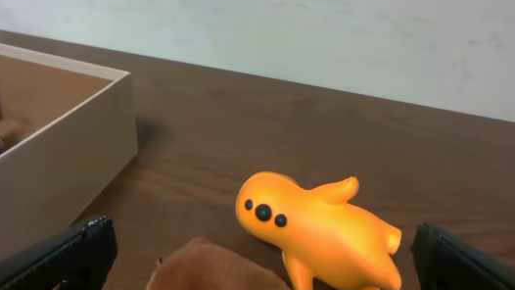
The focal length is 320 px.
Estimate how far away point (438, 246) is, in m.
0.082
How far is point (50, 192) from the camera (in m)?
0.251
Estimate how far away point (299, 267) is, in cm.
25.4
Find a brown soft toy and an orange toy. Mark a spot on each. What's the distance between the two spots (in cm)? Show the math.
Brown soft toy: at (204, 276), depth ~ 19.3 cm
Orange toy: at (335, 240), depth ~ 23.6 cm
Offset across the image ~ 9.0 cm
Depth offset = 23.6 - 19.3 = 4.3 cm
Straight-line distance = sqrt(offset across the image**2 + depth offset**2) = sqrt(9.0**2 + 4.3**2) = 10.0 cm
